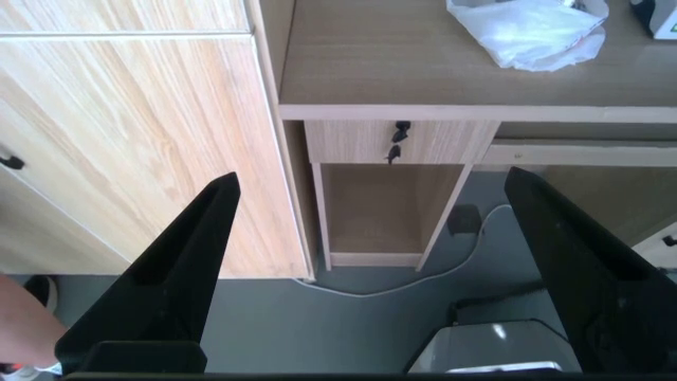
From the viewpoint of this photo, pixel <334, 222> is 42 inches away.
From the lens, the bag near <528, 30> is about 19 inches away.
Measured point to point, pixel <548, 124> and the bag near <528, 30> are 7 inches apart.
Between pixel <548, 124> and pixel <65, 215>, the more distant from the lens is pixel <65, 215>.
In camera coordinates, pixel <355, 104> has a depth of 19 inches.
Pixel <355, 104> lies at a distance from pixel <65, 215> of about 25 inches.
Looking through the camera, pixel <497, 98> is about 19 inches away.
